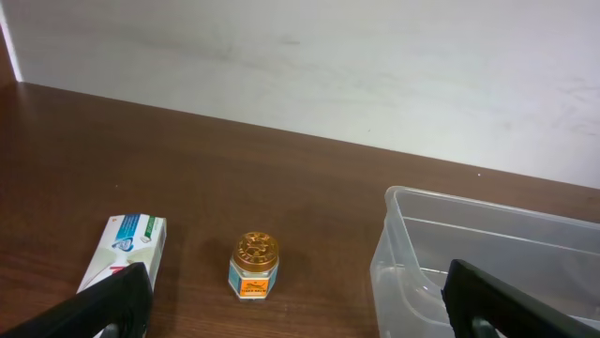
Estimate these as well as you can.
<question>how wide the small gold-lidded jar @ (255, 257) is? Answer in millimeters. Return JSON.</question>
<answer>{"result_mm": 41}</answer>
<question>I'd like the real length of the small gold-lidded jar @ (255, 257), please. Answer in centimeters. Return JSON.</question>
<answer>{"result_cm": 5.9}</answer>
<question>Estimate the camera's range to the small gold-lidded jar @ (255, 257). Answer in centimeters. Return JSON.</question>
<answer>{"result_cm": 25.5}</answer>
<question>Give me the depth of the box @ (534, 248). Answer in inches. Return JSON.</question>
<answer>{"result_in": 12.4}</answer>
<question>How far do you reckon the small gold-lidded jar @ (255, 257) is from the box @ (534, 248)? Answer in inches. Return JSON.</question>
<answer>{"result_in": 11.4}</answer>
